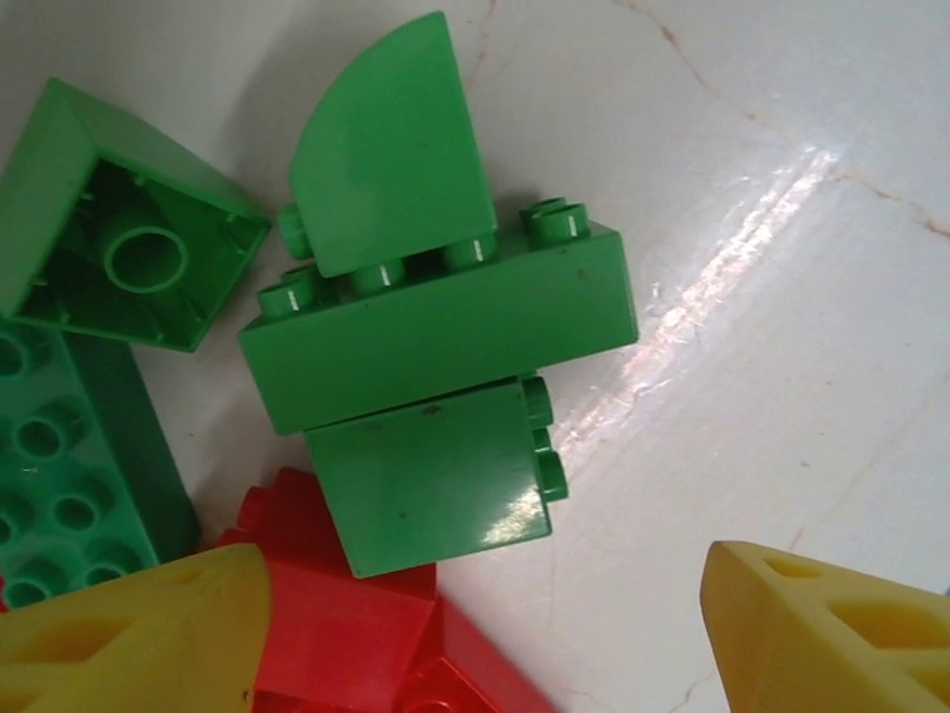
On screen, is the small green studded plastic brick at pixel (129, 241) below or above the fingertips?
In the picture, the small green studded plastic brick at pixel (129, 241) is above the fingertips.
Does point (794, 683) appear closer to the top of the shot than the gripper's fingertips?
No.
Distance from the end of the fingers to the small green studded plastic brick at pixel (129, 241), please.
My estimate: 83 millimeters.
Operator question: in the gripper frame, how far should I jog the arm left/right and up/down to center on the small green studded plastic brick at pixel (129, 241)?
Shift 62 millimeters to the left and 46 millimeters up.
